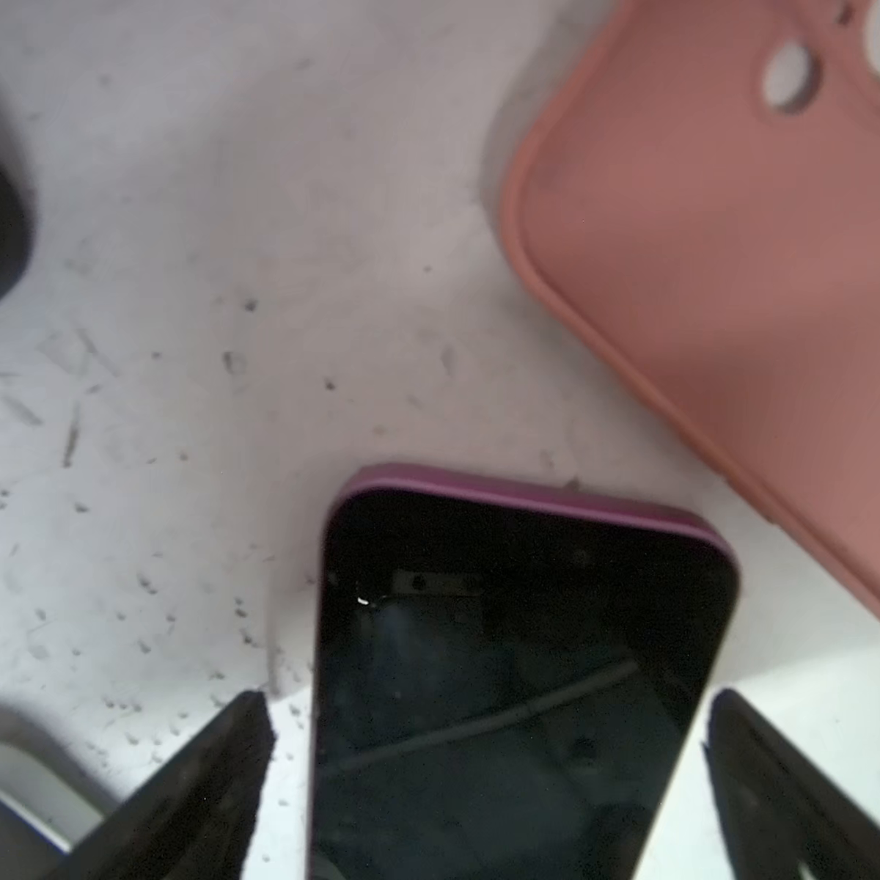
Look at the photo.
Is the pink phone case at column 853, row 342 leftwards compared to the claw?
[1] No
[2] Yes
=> 1
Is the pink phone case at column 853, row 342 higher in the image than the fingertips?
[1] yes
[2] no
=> 1
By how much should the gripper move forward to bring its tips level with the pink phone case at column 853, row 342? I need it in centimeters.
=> 1.5 cm
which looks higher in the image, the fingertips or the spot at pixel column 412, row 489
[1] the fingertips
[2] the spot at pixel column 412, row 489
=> 2
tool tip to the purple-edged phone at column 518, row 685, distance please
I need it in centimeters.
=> 0.9 cm
